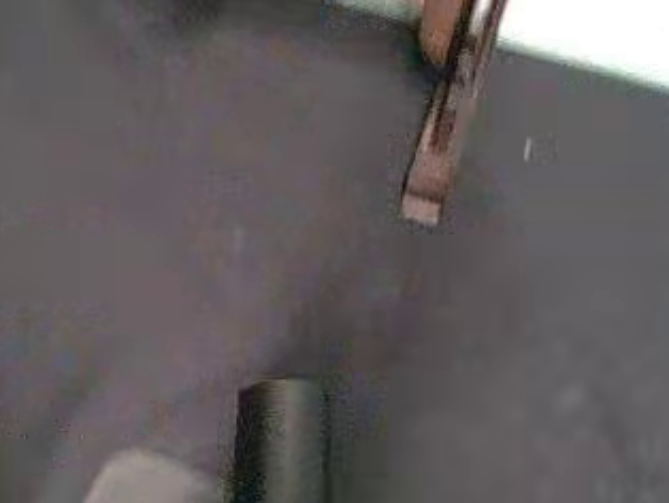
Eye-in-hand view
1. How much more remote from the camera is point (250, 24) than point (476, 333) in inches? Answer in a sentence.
With point (476, 333) set to zero depth, point (250, 24) sits at 3.0 inches.
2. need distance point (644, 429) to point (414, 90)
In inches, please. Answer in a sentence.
Point (414, 90) lies at a distance from point (644, 429) of about 5.9 inches.
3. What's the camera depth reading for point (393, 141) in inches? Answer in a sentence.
The estimated depth of point (393, 141) from the camera is 12.3 inches.
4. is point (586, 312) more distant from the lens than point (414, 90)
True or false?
false
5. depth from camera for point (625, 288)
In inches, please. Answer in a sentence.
Relative to the camera, point (625, 288) sits at a depth of 11.1 inches.
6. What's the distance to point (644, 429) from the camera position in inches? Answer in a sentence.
From the lens, point (644, 429) is about 10.0 inches away.
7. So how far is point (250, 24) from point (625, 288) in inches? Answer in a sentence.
The distance separating point (250, 24) and point (625, 288) is roughly 7.0 inches.
